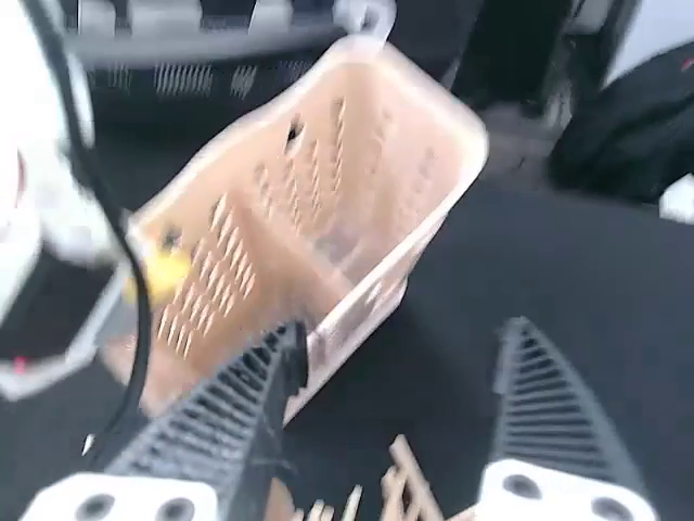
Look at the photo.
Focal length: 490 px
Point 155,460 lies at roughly 8.4 centimeters from the camera.
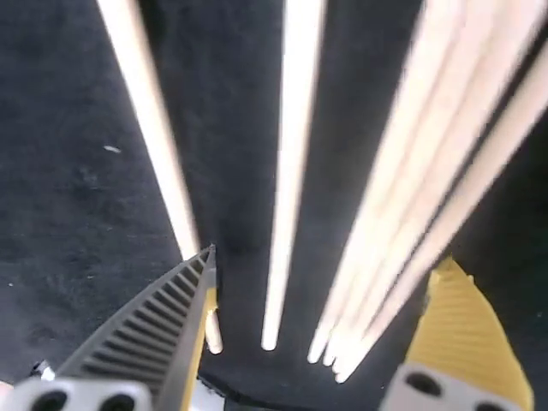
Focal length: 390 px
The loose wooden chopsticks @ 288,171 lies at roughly 10.0 centimeters from the camera.
